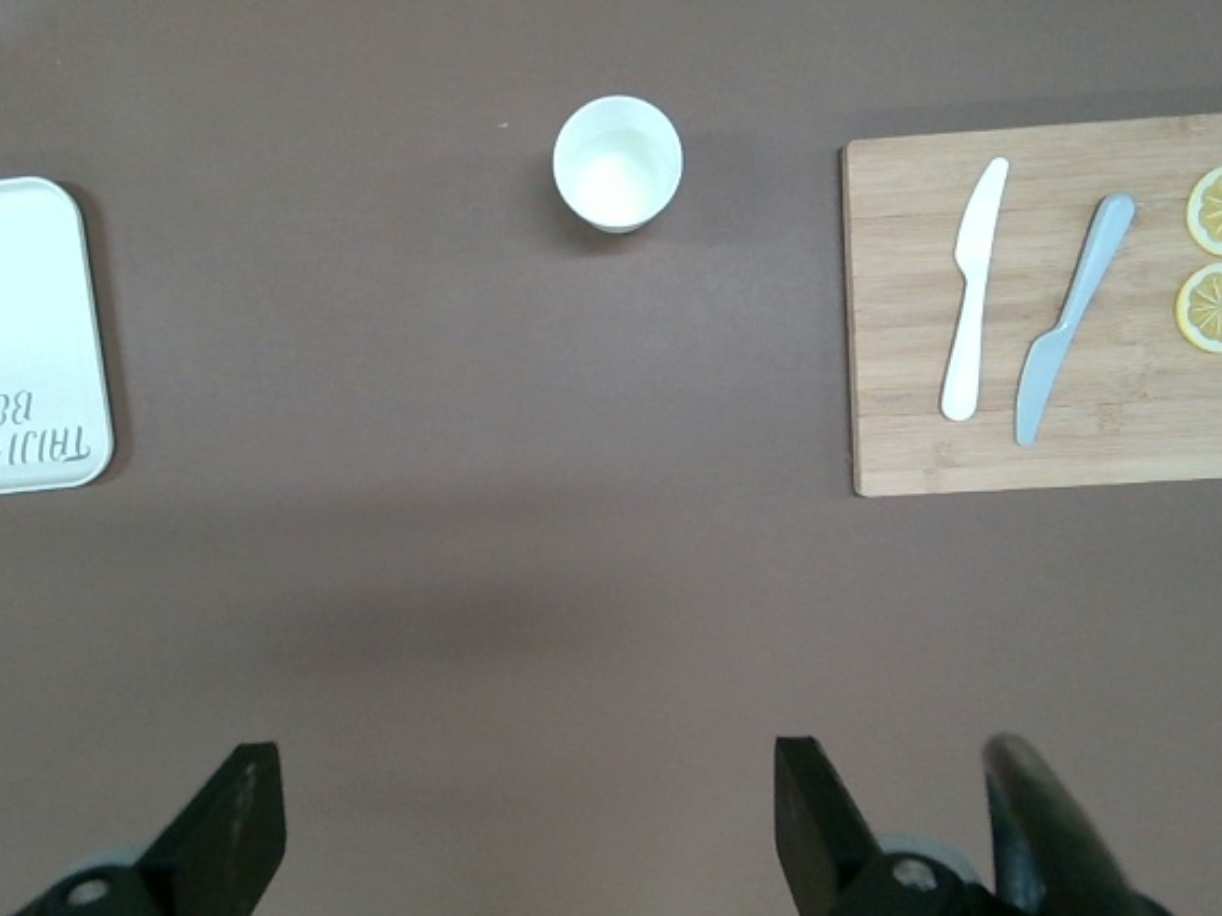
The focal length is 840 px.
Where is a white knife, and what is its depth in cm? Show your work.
Pixel: (981, 212)
Edge pixels: (954, 419), (987, 167)
Apparent size = sqrt((987 - 954)**2 + (419 - 167)**2) = 254 px
Real size ~ 16.8 cm
Distance from the camera = focal length * real size / apparent size = 840 * 16.8 / 254 = 55.6 cm
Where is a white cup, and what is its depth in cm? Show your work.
Pixel: (617, 151)
Edge pixels: (571, 207), (664, 114)
Apparent size = sqrt((664 - 571)**2 + (207 - 114)**2) = 132 px
Real size ~ 7.8 cm
Distance from the camera = focal length * real size / apparent size = 840 * 7.8 / 132 = 49.6 cm
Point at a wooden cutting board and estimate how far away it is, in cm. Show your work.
Pixel: (1145, 406)
Edge pixels: (1051, 125), (1070, 484)
Apparent size = sqrt((1070 - 1051)**2 + (484 - 125)**2) = 360 px
Real size ~ 23.9 cm
Distance from the camera = focal length * real size / apparent size = 840 * 23.9 / 360 = 55.8 cm
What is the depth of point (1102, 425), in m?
0.558
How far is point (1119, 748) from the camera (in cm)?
58.6
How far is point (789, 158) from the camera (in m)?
0.566
